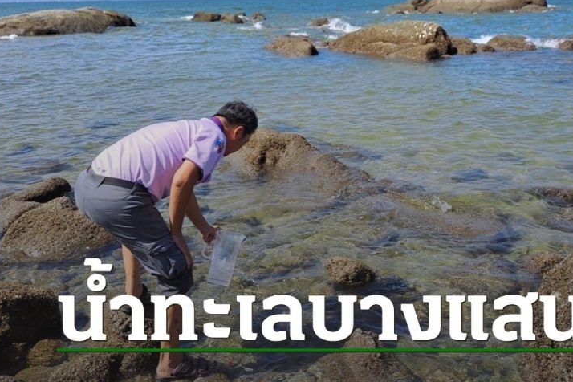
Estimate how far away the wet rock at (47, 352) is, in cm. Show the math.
Edges: (27, 355), (63, 355)
True span: about 23.0 cm
Apparent span = 63 - 27 = 36 px
Focal length: about 590 px
Distance = focal length * true span / apparent span = 590 * 23.0 / 36 = 376.9 cm
